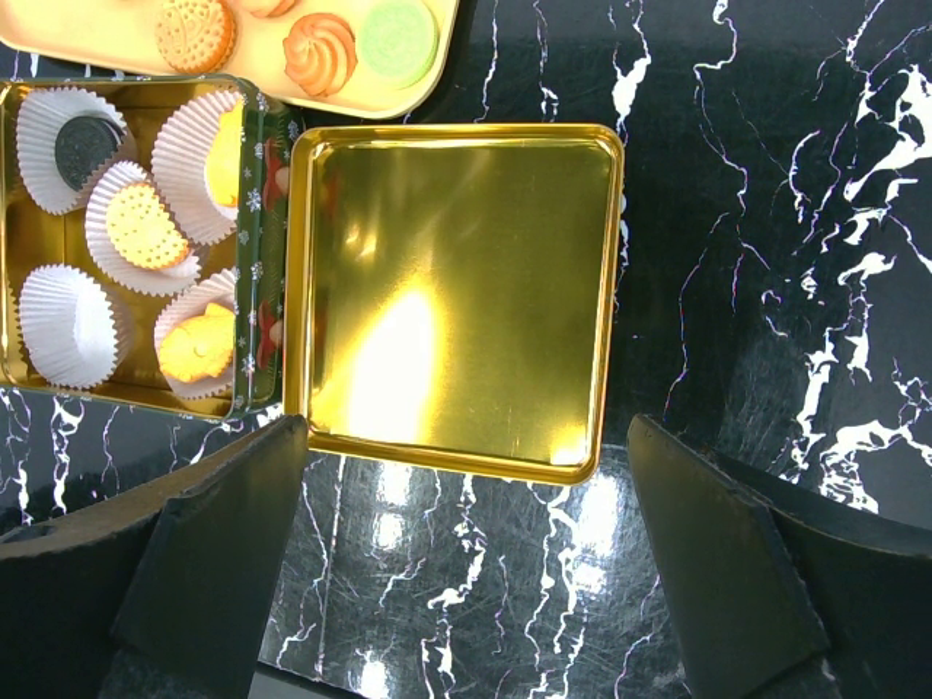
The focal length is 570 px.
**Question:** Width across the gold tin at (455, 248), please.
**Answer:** That'd be about 172 millimeters.

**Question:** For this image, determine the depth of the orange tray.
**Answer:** It's roughly 341 millimeters from the lens.

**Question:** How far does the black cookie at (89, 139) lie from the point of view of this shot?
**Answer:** Close to 331 millimeters.

